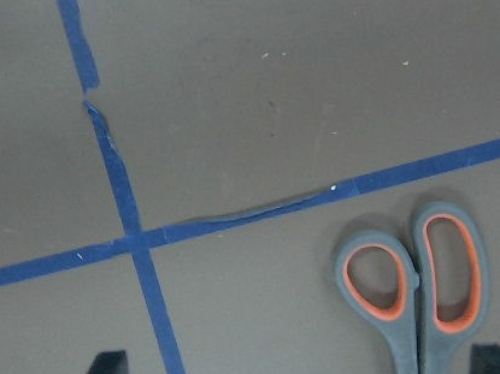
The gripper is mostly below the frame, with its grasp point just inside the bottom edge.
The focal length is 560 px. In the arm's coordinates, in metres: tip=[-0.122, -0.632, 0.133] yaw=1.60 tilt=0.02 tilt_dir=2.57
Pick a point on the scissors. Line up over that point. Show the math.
Scissors: at (422, 339)
Spot straight below the gripper: (276, 247)
Offset right in the picture ≈ 0.075 m
Offset up in the picture ≈ -0.049 m
Picture right, in the arm's axes = (cos(yaw), sin(yaw)) = (cos(1.60), sin(1.60)) = (-0.029, 1.000)
Picture up, in the arm's axes = (-sin(yaw), cos(yaw)) = (-1.000, -0.029)
Move = offset right · picture right + offset up · picture up = 0.075 · (-0.029, 1.000) + (-0.049) · (-1.000, -0.029) = (0.047, 0.076) m
Target = tip + move = (-0.122, -0.632) + (0.047, 0.076) = (-0.075, -0.556) m
Distance to move = √(0.047² + 0.076²) = 0.089 m
Lined up before the move (within 0.02 m)? 0.089 ≥ 0.02, so no
